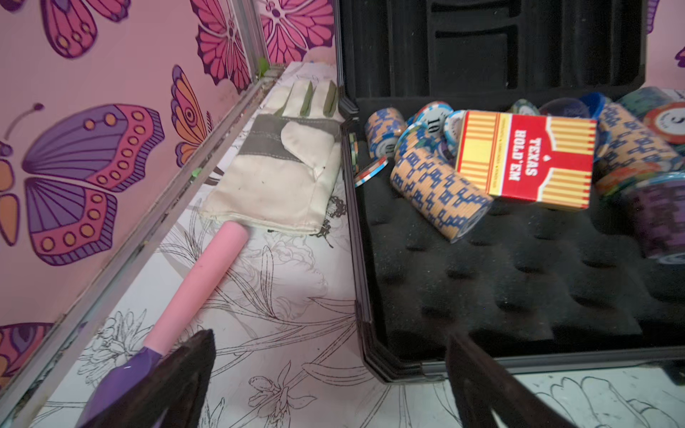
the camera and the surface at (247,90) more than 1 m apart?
no

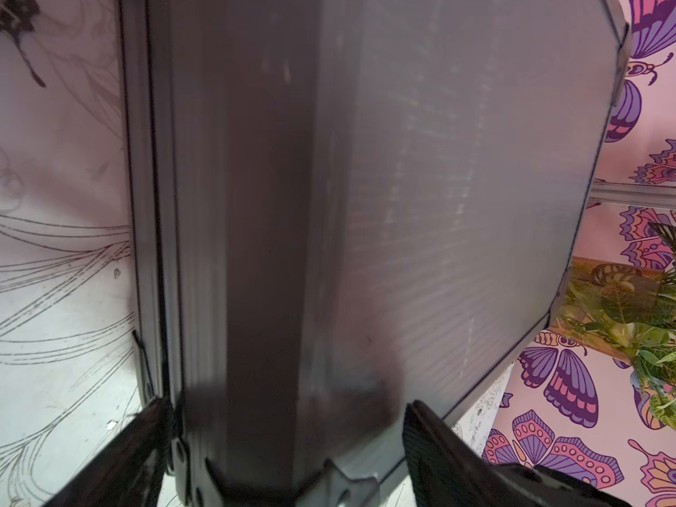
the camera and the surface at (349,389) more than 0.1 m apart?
no

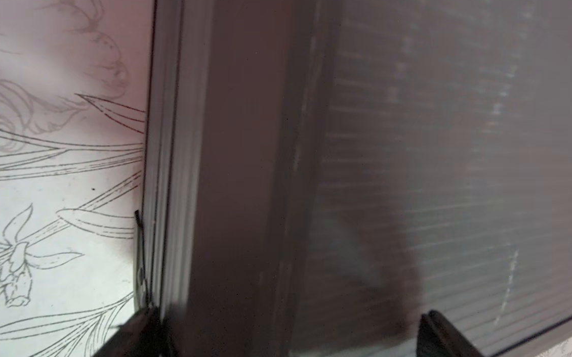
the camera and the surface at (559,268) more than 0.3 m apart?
no

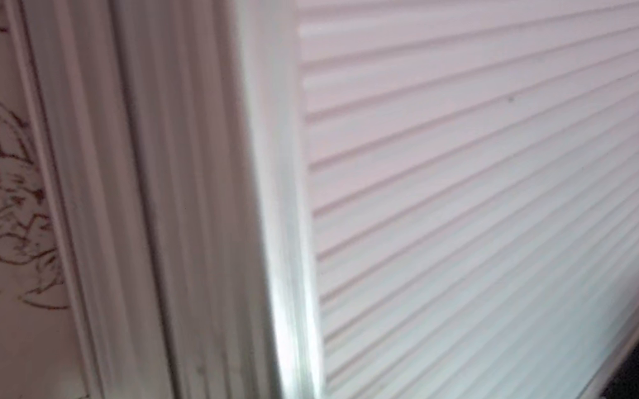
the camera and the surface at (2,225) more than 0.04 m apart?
yes

